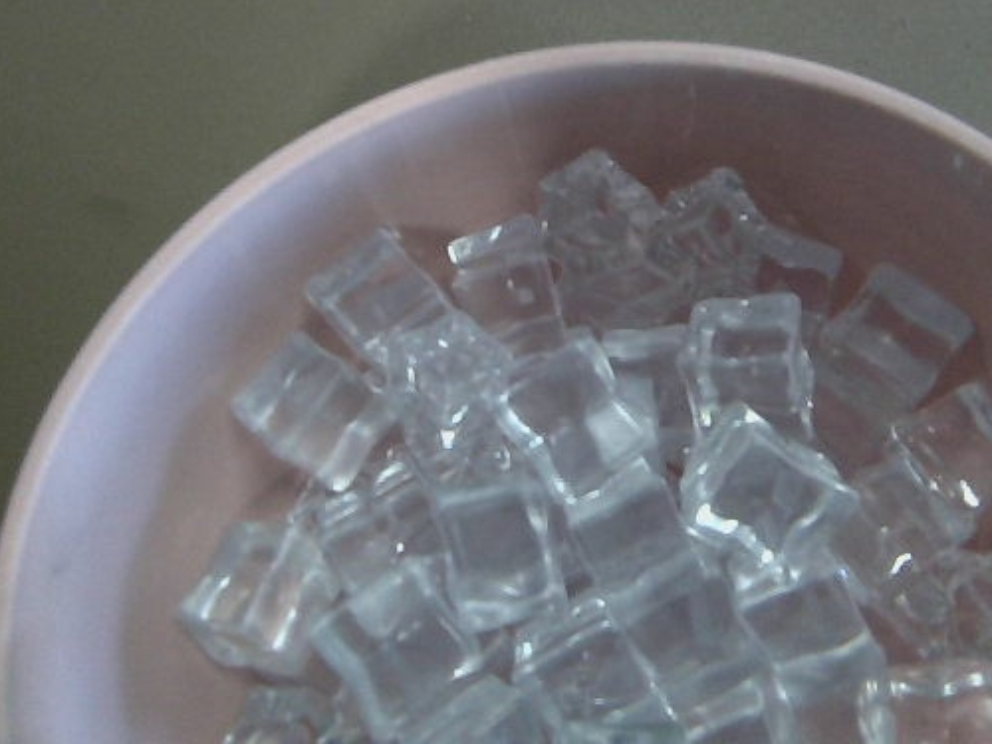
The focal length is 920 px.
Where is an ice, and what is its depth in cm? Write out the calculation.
Pixel: (314, 411)
Endpoints: (260, 371), (368, 454)
Apparent size = sqrt((368 - 260)^2 + (454 - 371)^2) = 136 px
Physical size: about 2.8 cm
Depth = focal length * physical size / apparent size = 920 * 2.8 / 136 = 18.9 cm
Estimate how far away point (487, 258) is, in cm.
19.1
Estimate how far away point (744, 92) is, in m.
0.148
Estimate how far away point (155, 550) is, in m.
0.178
